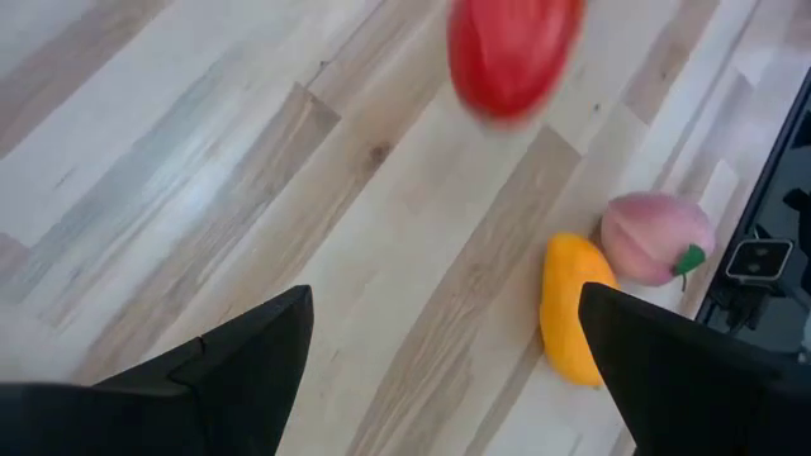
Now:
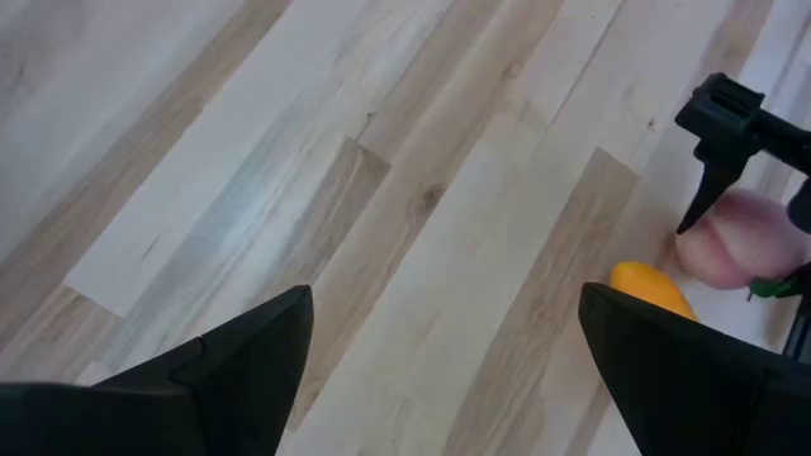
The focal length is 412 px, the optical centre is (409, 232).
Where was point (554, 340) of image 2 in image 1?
[488, 304]
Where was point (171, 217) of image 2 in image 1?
[95, 143]
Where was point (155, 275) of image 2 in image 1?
[72, 204]
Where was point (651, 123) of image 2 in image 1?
[598, 107]
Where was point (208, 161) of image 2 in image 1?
[142, 88]
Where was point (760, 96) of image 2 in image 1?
moved
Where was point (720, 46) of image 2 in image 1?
[665, 43]
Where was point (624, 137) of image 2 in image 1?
[571, 117]
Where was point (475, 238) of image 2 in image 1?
[420, 199]
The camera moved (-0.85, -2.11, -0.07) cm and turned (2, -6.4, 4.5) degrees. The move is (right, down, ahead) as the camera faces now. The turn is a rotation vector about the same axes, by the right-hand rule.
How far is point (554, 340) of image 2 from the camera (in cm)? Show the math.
Same point in image 1: (488, 304)
Lens distortion: small
Without the rotation = (488, 304) rotated by (-2, 6.4, -4.5) degrees = (544, 313)
Shift in y = 313 - 340 = -27 px
Pixels from centre = 313 - 232 = 81 px
Depth = (focal length * move down - pixels from centre * move ahead) / shift = (412 * (-2.11) - 81 * (-0.07)) / (-27) = (-869.32 - (-5.67)) / (-27) = -863.65 / (-27) = 32.0 cm
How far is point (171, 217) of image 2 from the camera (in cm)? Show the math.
Same point in image 1: (95, 143)
Lens distortion: small
Without the rotation = (95, 143) rotated by (-2, 6.4, -4.5) degrees = (159, 185)
Shift in y = 185 - 217 = -32 px
Pixels from centre = 185 - 232 = -47 px
Depth = (focal length * move down - pixels from centre * move ahead) / shift = (412 * (-2.11) - (-47) * (-0.07)) / (-32) = (-869.32 - 3.29) / (-32) = -872.61 / (-32) = 27.3 cm
